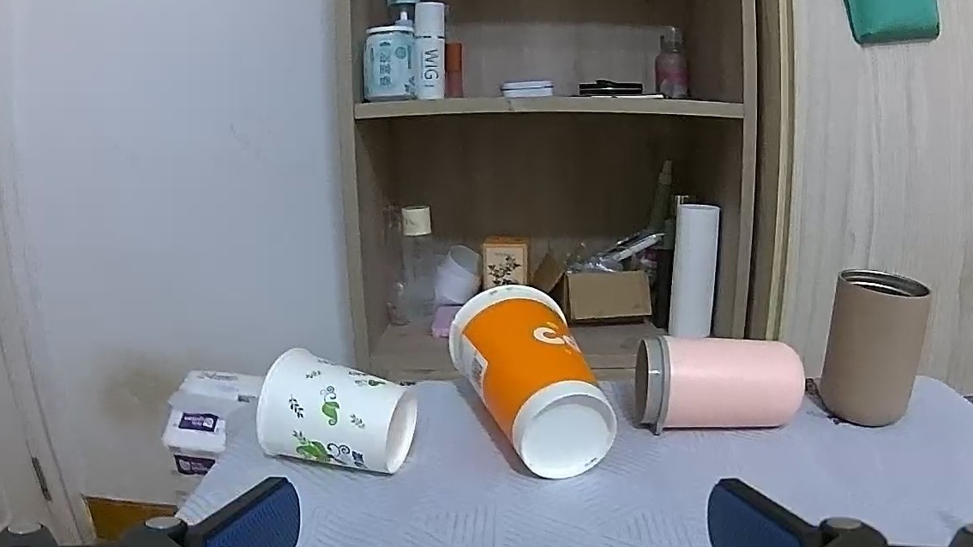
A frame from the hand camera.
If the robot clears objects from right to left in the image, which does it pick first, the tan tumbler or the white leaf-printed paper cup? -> the tan tumbler
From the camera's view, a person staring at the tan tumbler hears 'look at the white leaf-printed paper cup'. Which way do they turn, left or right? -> left
